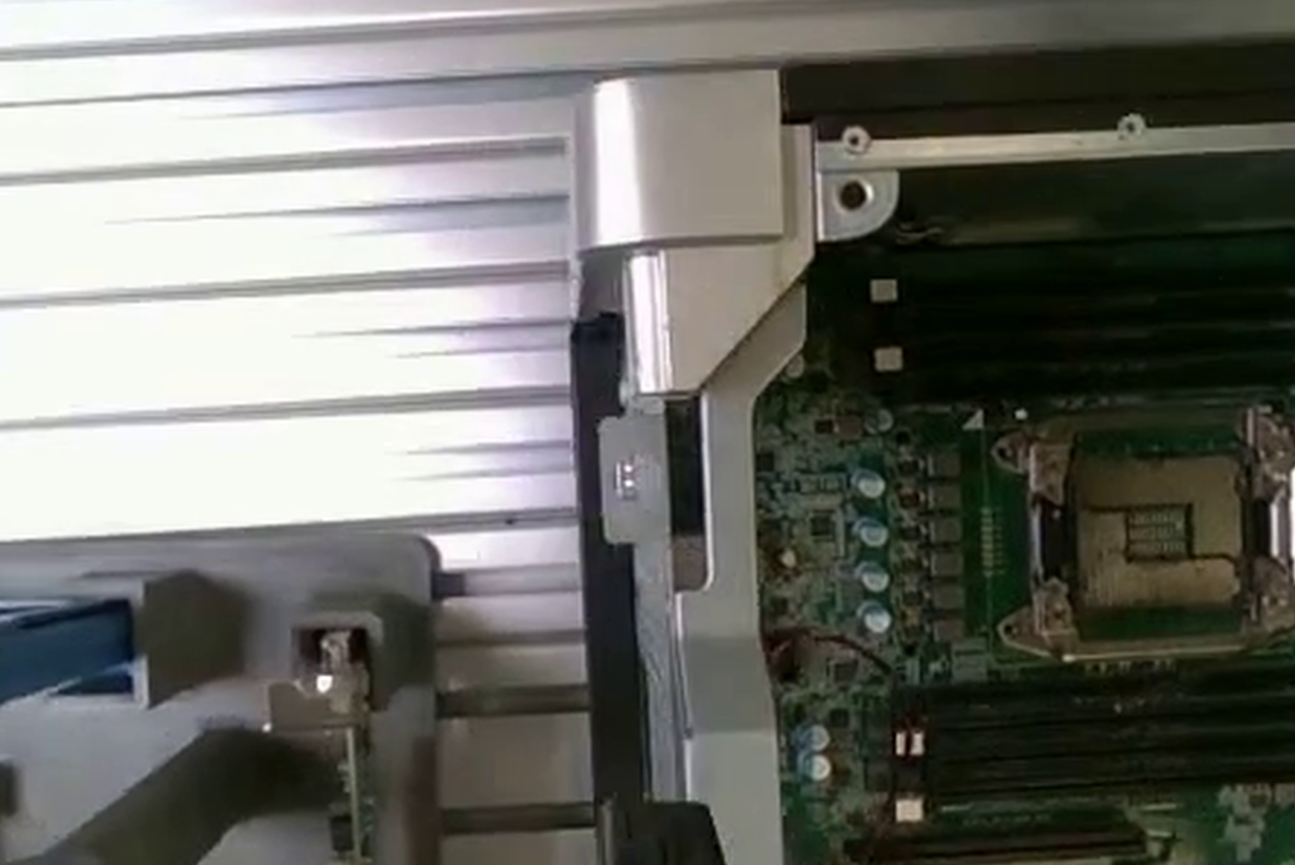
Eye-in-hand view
- How wide does the hand have to open to take the processor socket in inches?
= 3.2
- camera to the processor socket distance pls
Give it in inches.
= 14.0
